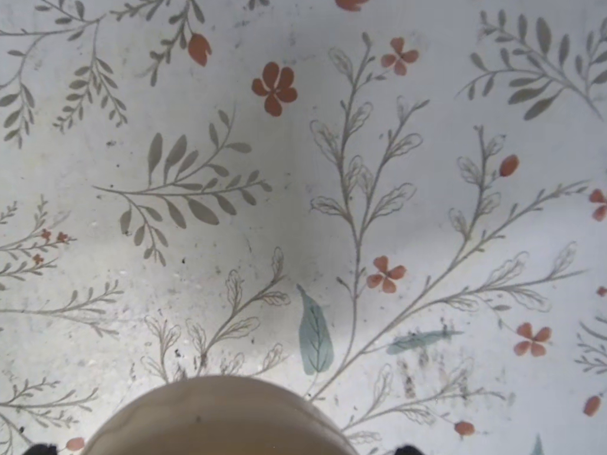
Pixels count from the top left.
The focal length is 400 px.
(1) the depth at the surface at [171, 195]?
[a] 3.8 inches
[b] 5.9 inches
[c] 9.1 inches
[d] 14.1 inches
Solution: b
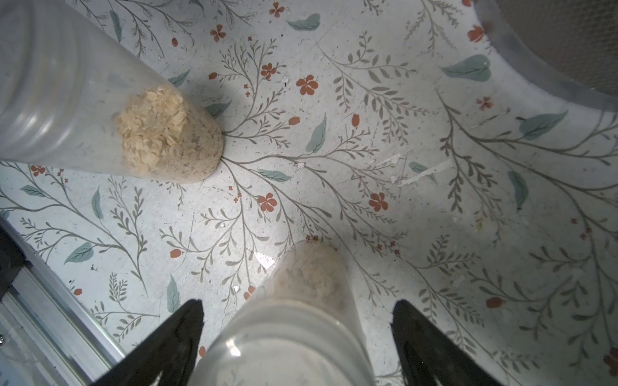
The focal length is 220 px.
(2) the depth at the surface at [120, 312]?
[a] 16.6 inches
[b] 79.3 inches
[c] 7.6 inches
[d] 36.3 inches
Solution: c
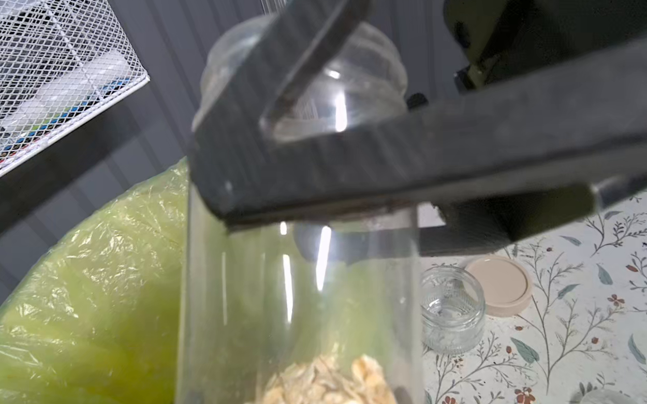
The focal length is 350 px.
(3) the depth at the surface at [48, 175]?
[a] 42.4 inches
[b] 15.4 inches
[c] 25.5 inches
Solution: b
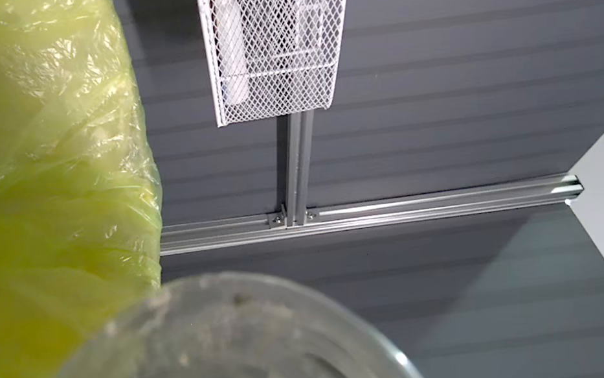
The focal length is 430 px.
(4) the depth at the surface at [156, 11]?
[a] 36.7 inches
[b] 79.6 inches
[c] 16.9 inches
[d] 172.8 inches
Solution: c
